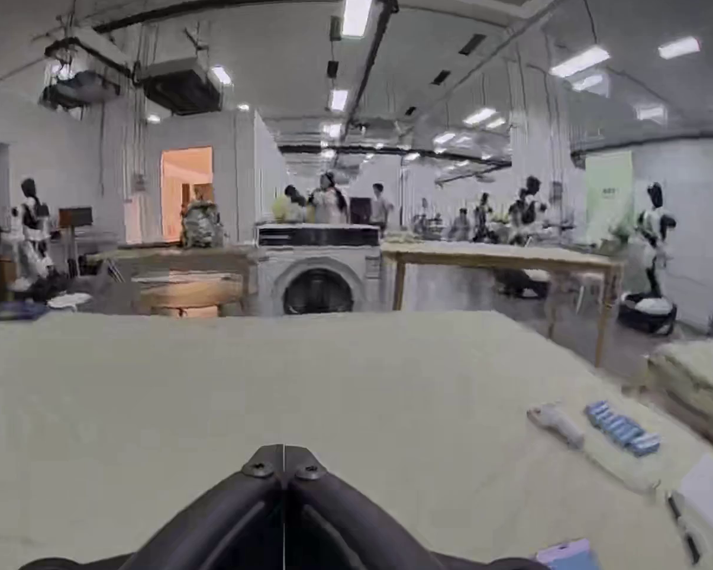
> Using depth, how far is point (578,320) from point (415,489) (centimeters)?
Roughly 376.7 cm.
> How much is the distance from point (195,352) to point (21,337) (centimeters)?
Roughly 61.5 cm.
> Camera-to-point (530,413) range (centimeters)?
Roughly 54.9 cm.
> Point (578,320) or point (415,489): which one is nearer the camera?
Point (415,489).
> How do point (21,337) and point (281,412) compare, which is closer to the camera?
Point (281,412).
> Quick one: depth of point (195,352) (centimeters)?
Roughly 76.1 cm.
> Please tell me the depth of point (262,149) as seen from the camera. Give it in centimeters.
Roughly 674.8 cm.
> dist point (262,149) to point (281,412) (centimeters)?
Roughly 721.8 cm.
